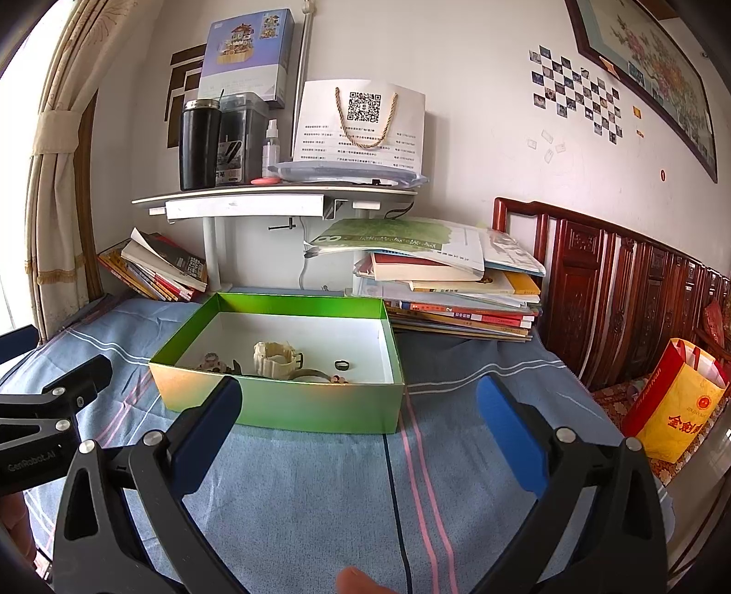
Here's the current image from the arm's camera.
> Range to the point at (x=310, y=526)?
17.4 cm
> Where along the depth axis is the point at (x=129, y=407), counting from the camera?
24.6 cm
> i need the depth for the point at (x=454, y=138)
56.7 cm
> Tell me how far it is between the point at (x=404, y=182) and the point at (x=454, y=138).
32.0 cm
> If you measured from the camera, would the point at (x=243, y=226) or the point at (x=404, y=182) be closer?
the point at (x=404, y=182)
> Length of the straight line joining the point at (x=498, y=140) and the point at (x=129, y=407)?
87.9 cm
> What distance separates the point at (x=383, y=212) from the camera?
56.1 cm
